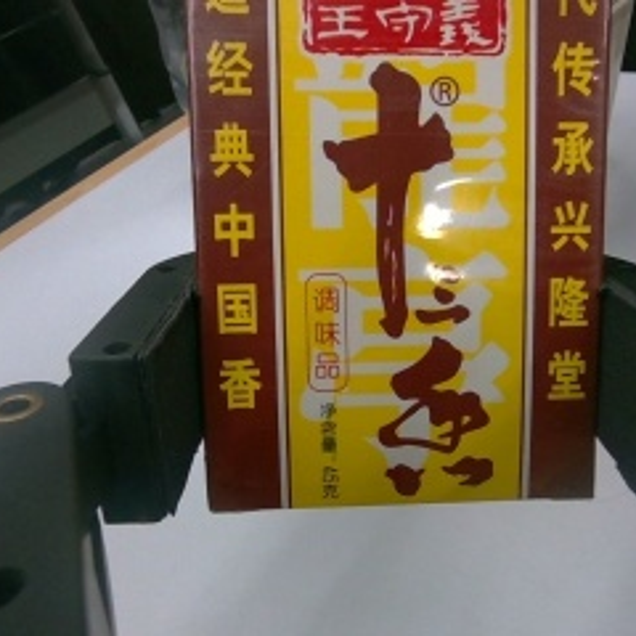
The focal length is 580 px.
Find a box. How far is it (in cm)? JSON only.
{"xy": [398, 115], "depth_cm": 8.0}
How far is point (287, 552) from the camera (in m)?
0.21
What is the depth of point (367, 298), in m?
0.08
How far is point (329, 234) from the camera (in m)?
0.08
